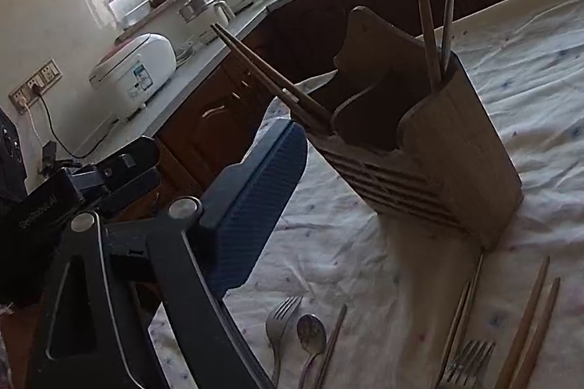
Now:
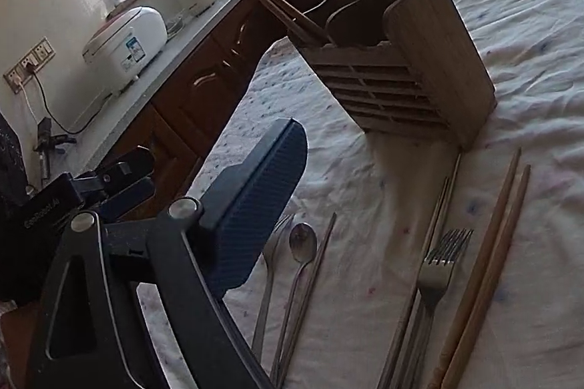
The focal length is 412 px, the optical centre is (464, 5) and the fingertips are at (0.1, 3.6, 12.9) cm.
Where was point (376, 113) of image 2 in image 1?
[390, 204]
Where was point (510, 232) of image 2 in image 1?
[536, 351]
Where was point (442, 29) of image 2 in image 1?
[465, 130]
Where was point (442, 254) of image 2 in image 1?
[461, 367]
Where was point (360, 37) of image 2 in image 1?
[372, 138]
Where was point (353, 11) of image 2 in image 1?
[363, 103]
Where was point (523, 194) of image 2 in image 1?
[552, 309]
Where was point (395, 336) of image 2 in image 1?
out of view
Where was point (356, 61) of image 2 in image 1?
[367, 161]
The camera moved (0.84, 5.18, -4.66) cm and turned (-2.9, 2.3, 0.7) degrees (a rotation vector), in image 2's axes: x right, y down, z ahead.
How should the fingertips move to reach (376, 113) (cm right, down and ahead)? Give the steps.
In image 1: (390, 204)
Lens distortion: too large to triangulate
Depth by eye ≈ 36.5 cm
Right of the camera ≈ -8.1 cm
Down from the camera ≈ 9.9 cm
Offset = (right, down, depth) - fingertips = (-8.1, 9.9, 36.5) - (0.1, 3.6, 12.9) = (-8.2, 6.3, 23.6) cm
Between the fingers? no
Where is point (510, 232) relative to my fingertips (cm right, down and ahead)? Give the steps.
In image 1: (536, 351)
Lens distortion: too large to triangulate
Depth by eye ≈ 24.0 cm
Right of the camera ≈ 3.0 cm
Down from the camera ≈ 14.9 cm
Offset = (right, down, depth) - fingertips = (3.0, 14.9, 24.0) - (0.1, 3.6, 12.9) = (2.9, 11.3, 11.1) cm
Between the fingers? no
